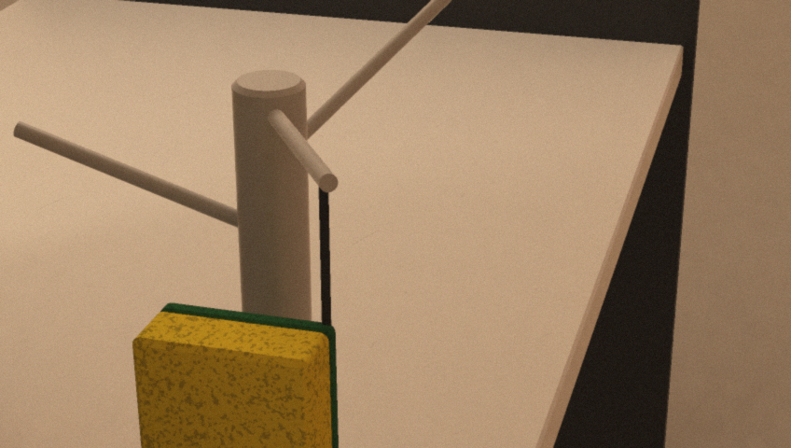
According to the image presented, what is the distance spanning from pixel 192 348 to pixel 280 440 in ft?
0.135

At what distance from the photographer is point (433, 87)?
135.6 centimetres

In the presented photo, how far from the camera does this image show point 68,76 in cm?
138.4

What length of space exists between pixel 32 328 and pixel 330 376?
0.473 meters

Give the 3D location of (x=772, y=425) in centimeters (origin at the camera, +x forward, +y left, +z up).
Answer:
(205.9, -48.3, -25.7)

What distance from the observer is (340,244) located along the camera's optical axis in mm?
1072

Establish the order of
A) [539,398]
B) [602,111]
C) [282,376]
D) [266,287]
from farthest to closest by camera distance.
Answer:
[602,111] → [539,398] → [266,287] → [282,376]

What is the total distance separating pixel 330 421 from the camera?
53.7 cm

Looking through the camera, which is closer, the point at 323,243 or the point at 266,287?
the point at 323,243

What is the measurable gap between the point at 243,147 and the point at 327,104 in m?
0.043

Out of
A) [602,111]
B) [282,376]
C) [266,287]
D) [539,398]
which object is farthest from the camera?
[602,111]

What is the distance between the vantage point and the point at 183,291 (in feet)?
3.307

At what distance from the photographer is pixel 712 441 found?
2.023m

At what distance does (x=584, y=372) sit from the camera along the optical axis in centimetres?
161.9

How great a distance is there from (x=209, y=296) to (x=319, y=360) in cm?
49.3

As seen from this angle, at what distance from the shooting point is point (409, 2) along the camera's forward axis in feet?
4.958

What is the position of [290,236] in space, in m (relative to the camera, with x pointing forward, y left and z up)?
(0.610, 0.040, -0.005)

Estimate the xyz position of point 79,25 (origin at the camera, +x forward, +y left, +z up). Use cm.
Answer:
(151.5, 29.7, 18.7)

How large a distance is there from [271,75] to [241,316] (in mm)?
109

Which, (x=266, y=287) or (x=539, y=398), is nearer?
(x=266, y=287)

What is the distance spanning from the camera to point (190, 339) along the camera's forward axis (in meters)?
0.522

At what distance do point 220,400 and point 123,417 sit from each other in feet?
1.192

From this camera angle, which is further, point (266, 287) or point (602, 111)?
point (602, 111)
